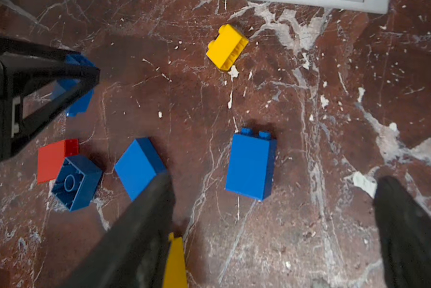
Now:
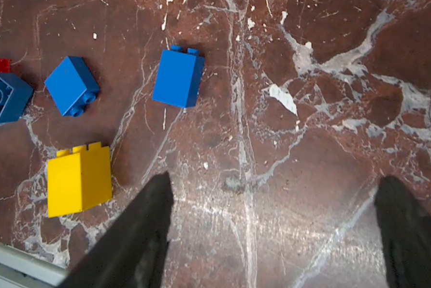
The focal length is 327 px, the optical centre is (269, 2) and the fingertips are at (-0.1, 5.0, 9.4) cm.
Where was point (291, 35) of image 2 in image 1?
[372, 115]
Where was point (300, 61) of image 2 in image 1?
[385, 145]
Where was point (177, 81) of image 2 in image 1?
[251, 170]
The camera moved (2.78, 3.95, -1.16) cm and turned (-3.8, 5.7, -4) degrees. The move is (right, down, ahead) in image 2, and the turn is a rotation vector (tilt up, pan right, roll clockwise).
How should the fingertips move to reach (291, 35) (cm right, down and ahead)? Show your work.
In image 1: (372, 115)
Lens distortion: small, but non-square pixels can throw off triangulation
Depth by eye ~ 25.8 cm
Right of the camera ~ 1.7 cm
Down from the camera ~ 2.4 cm
From the fingertips = (right, down, depth) - fingertips = (1.7, 2.4, 25.8) - (-0.1, 5.0, 9.4) = (1.8, -2.6, 16.4) cm
Would the fingertips close on that exact spot? no
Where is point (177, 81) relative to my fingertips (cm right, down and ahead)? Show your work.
In image 1: (251, 170)
Lens distortion: small, but non-square pixels can throw off triangulation
Depth by eye ~ 26.0 cm
Right of the camera ~ -7.3 cm
Down from the camera ~ 5.9 cm
From the fingertips = (right, down, depth) - fingertips = (-7.3, 5.9, 26.0) - (-0.1, 5.0, 9.4) = (-7.2, 0.9, 16.6) cm
Would the fingertips close on that exact spot? no
